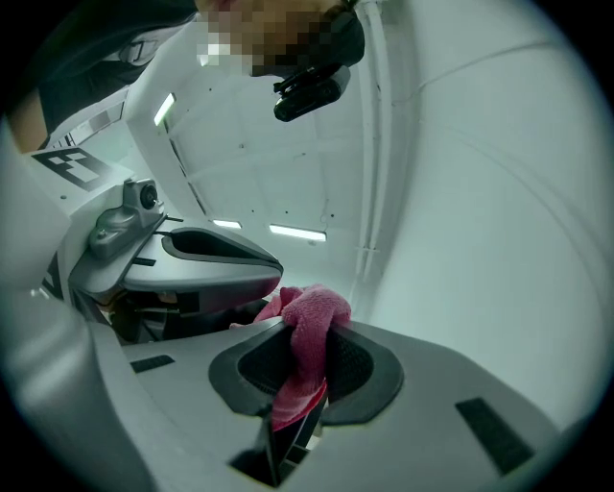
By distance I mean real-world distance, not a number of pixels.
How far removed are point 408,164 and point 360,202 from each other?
0.952 metres

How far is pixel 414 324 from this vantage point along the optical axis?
76.2 centimetres

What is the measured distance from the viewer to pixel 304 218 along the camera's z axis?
2.969 metres

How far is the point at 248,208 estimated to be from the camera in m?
3.370

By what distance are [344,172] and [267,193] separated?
5.366 ft

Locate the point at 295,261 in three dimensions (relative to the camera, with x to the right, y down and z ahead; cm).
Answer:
(-34.3, 42.4, 386.2)

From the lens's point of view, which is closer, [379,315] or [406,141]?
[406,141]

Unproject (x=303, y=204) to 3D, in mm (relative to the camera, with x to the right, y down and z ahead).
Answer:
(-80, -798, 2711)

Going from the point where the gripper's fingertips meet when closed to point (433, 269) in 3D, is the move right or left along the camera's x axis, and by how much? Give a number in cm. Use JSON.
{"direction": "right", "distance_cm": 72.7}

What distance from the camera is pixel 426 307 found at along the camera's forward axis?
2.205 feet

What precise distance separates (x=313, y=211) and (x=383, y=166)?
165.4 cm

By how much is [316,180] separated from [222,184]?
2.444 m

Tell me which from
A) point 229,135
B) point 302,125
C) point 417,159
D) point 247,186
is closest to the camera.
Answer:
point 417,159

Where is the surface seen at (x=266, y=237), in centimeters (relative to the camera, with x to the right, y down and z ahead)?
(-114.8, -22.7, 392.4)

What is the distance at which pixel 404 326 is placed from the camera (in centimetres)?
93.3

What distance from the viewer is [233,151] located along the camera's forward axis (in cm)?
238.1

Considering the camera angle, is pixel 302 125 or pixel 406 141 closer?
pixel 406 141

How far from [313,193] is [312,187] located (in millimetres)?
108

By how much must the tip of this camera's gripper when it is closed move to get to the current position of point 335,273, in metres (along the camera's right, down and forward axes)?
(0.646, 0.583, 3.209)

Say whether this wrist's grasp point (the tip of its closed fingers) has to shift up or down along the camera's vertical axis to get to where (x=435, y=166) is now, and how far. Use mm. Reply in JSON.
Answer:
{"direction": "up", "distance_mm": 559}

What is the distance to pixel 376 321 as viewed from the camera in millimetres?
2050

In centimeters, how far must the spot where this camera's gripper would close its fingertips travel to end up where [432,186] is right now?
114.6

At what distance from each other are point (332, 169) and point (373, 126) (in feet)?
3.395

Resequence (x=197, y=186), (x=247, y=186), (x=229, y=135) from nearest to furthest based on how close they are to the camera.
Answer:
1. (x=229, y=135)
2. (x=247, y=186)
3. (x=197, y=186)

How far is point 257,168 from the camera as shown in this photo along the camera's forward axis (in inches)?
98.02

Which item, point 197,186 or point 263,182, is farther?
point 197,186

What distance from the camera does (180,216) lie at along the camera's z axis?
11.500ft
